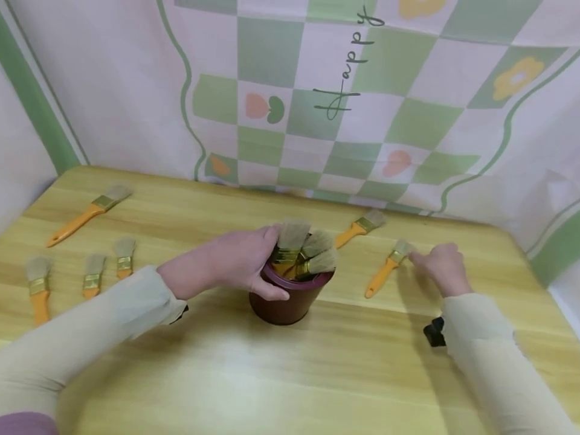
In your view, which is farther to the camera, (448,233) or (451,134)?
(448,233)

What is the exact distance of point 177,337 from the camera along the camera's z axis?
1.320 feet

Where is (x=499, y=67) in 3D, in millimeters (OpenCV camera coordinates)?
(265, -212, 397)

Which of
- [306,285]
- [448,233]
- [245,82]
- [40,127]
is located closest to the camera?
[306,285]

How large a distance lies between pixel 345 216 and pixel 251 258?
34.8cm

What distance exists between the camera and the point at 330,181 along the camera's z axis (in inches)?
23.39

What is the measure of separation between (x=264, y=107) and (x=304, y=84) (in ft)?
0.239

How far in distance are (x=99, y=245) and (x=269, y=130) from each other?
1.214 ft

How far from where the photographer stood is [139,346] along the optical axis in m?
0.389

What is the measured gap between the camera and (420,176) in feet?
1.871

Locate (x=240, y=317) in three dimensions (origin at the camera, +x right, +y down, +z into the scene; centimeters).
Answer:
(-7.7, 17.3, 44.5)

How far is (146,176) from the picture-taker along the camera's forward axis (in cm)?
63.0

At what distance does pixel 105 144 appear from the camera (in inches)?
22.59

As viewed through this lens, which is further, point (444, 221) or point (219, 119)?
point (444, 221)

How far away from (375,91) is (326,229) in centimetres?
28.6

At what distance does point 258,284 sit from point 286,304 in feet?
0.337

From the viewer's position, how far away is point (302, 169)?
0.571 metres

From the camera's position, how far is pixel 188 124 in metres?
0.524

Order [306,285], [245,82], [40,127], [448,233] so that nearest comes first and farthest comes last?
[306,285]
[245,82]
[40,127]
[448,233]

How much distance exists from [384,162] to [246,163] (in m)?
0.261

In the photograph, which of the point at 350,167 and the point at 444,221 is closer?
the point at 350,167

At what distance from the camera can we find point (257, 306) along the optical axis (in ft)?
1.481

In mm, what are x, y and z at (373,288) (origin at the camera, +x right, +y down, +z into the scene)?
(146, 139, 527)
